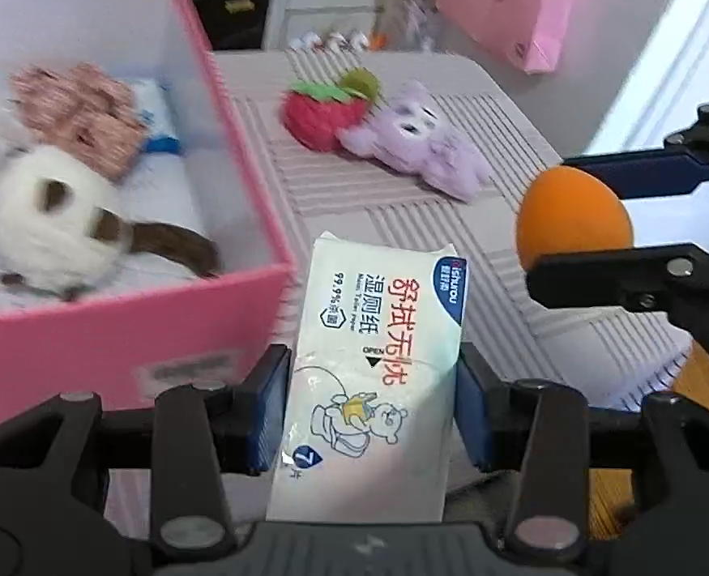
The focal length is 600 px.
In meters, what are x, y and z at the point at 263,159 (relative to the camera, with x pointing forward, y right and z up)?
(0.444, -0.068, 0.096)

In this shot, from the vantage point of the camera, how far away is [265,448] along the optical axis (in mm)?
116

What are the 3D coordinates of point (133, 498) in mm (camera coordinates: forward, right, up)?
(272, -108, -106)

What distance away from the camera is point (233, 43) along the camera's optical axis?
0.998m

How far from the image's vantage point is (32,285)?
0.950 ft

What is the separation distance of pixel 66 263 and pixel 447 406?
22.4 centimetres

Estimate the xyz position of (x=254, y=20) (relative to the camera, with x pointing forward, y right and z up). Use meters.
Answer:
(0.982, -0.180, 0.467)

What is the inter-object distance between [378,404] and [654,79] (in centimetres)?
98.8

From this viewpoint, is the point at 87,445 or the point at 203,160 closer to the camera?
the point at 87,445

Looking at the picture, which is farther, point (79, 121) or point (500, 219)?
point (500, 219)

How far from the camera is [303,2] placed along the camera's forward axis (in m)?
1.246

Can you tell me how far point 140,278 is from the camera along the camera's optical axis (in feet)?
1.130

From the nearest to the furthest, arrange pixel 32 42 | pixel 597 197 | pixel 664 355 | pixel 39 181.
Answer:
pixel 597 197 → pixel 39 181 → pixel 32 42 → pixel 664 355

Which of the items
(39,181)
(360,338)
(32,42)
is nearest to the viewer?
(360,338)

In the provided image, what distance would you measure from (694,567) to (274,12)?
1.363m

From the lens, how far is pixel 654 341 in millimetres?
428

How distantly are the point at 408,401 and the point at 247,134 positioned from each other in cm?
35.7

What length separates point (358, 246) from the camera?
0.515 feet

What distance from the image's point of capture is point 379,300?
153mm

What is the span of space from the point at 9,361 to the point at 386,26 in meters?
1.337

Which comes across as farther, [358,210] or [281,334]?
[358,210]

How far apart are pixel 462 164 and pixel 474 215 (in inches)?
1.59

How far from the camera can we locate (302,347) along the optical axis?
0.492 feet
